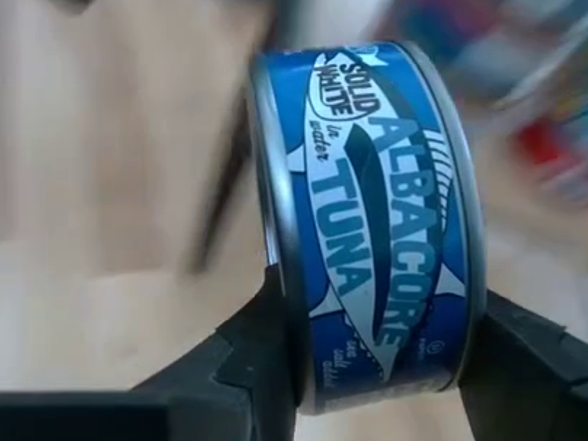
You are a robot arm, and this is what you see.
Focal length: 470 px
[request] Estimate depth: the blue tuna can at (377, 224). Report lengths in m.
[reply] The distance between the lens and the blue tuna can at (377, 224) is 0.075 meters.
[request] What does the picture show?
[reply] A blue can of solid white albacore tuna is held between dark gripper fingers above a blurry, light wood-toned surface, with some colorful out-of-focus objects at the upper right.
